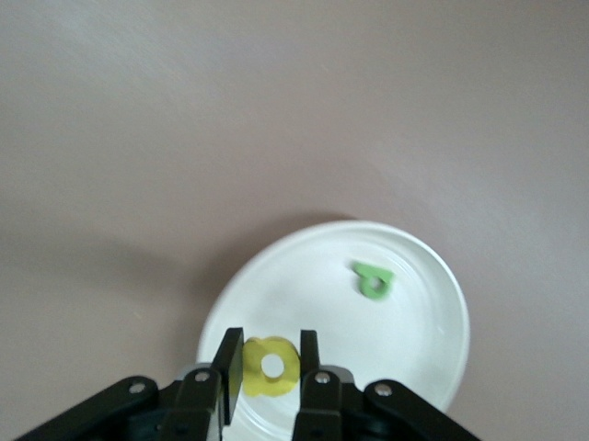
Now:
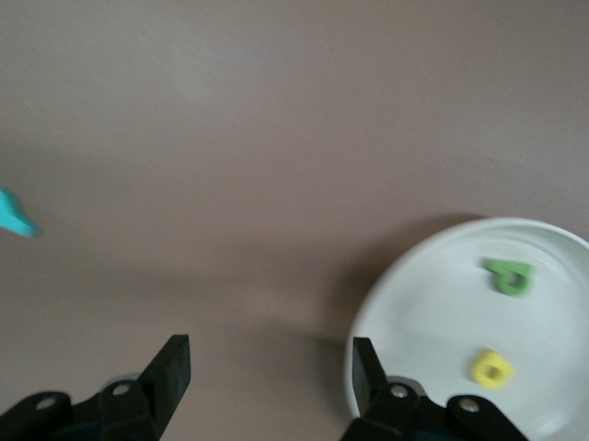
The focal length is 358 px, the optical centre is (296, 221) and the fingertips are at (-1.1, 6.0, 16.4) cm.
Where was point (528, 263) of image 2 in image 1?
[392, 270]
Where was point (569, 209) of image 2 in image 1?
[434, 227]
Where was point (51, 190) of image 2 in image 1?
out of view
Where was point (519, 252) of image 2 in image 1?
[385, 259]
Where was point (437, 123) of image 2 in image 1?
[330, 122]
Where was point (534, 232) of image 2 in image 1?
[401, 242]
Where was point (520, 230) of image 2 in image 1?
[389, 237]
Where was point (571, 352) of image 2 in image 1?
[417, 357]
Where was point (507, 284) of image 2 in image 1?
[370, 288]
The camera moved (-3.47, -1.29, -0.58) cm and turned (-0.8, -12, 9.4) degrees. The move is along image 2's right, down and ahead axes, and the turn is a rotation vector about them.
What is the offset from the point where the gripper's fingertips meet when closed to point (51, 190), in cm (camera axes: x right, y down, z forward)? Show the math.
Match in image 1: out of view, so can't triangulate
Depth ≈ 23.1 cm
Right of the camera ≈ -16.1 cm
Down from the camera ≈ -2.1 cm
Offset = (right, down, depth) - fingertips = (-16.1, -2.1, 23.1) - (-1.1, 6.0, 16.4) = (-15.0, -8.1, 6.7) cm
If I closed now, would that point be between the fingertips? no
